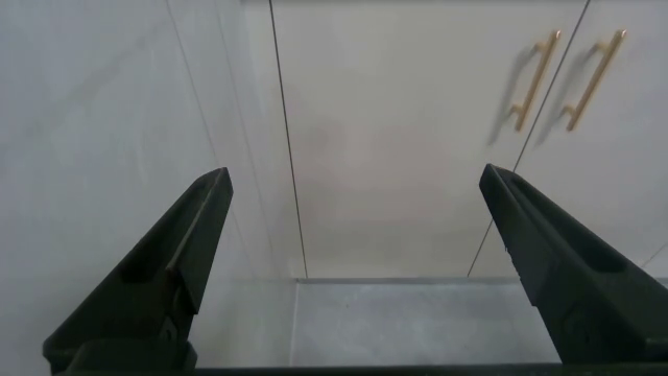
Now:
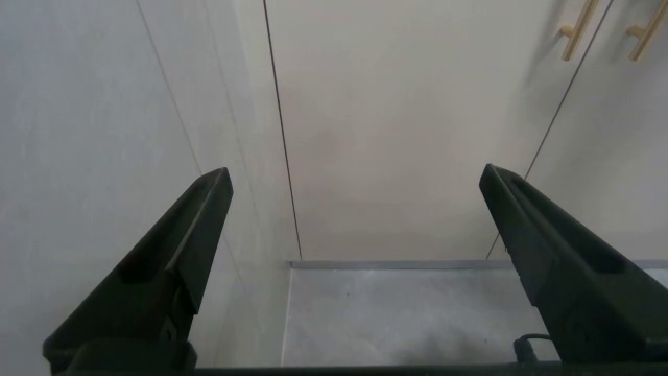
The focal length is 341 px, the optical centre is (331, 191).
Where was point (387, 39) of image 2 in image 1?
[376, 115]
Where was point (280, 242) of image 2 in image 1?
[289, 265]
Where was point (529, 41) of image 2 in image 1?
[489, 115]
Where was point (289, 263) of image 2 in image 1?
[295, 279]
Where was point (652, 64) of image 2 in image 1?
[588, 130]
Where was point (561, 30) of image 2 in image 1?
[513, 107]
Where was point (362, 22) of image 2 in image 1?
[356, 104]
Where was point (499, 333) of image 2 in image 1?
[479, 342]
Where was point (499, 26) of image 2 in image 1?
[464, 105]
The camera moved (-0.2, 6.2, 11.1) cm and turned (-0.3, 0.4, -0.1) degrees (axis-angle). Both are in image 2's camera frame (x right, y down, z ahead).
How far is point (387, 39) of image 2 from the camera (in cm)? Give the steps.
Match in image 1: (376, 115)
Lens distortion: small
Without the rotation = (376, 115) rotated by (0.3, -0.4, 0.1) degrees = (374, 113)
Shift in y = 113 - 39 = 74 px
Pixels from centre = 113 - 191 = -78 px
Depth = (focal length · move down - pixels from centre · move ahead) / shift = (341 · 6.2 - (-78) · 11.1) / 74 = (2114.2 - (-865.8)) / 74 = 2980 / 74 = 40.3 cm
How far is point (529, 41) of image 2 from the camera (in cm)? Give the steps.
Match in image 1: (489, 115)
Lens distortion: small
Without the rotation = (489, 115) rotated by (0.3, -0.4, 0.1) degrees = (486, 114)
Shift in y = 114 - 41 = 73 px
Pixels from centre = 114 - 191 = -77 px
Depth = (focal length · move down - pixels from centre · move ahead) / shift = (341 · 6.2 - (-77) · 11.1) / 73 = (2114.2 - (-854.7)) / 73 = 2968.9 / 73 = 40.7 cm
